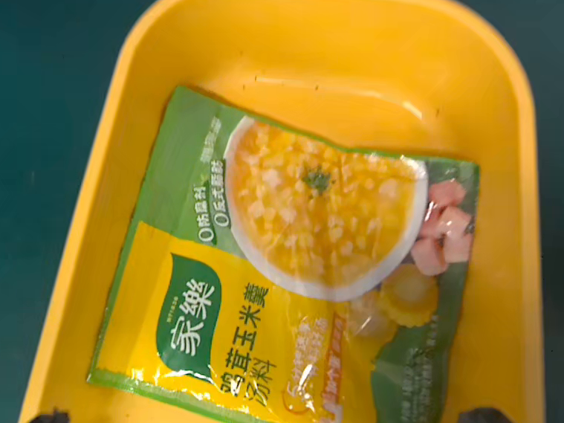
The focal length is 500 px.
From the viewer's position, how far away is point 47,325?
184 mm

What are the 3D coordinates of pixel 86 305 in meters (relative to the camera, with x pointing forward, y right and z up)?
(0.201, -0.079, -0.035)

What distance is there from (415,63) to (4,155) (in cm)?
22.3

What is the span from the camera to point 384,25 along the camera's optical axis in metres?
0.233

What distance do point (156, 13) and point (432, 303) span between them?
0.558 feet

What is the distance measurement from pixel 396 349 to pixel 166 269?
0.106m

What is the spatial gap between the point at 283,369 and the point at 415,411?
5.7 centimetres

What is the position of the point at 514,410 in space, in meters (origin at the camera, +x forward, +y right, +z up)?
(0.185, 0.080, -0.064)

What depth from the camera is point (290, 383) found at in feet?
0.723

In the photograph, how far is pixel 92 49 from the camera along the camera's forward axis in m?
0.283

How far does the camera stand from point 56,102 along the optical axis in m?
0.274

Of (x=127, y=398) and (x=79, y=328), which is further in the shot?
(x=127, y=398)

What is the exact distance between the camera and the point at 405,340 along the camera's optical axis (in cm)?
22.5

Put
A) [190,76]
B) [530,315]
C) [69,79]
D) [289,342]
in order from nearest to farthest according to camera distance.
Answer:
[530,315] < [289,342] < [190,76] < [69,79]

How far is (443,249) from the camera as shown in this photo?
0.753 feet

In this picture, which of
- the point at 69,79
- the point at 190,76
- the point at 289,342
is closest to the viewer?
the point at 289,342

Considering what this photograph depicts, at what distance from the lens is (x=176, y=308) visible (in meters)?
0.223

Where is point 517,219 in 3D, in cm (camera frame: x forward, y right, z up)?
(19.7, 8.9, -0.2)

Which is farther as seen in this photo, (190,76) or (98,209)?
(190,76)

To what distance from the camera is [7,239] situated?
25.2 centimetres

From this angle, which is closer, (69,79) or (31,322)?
(31,322)

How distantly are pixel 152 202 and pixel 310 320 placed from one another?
0.088 m

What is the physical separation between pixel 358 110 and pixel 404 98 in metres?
0.025
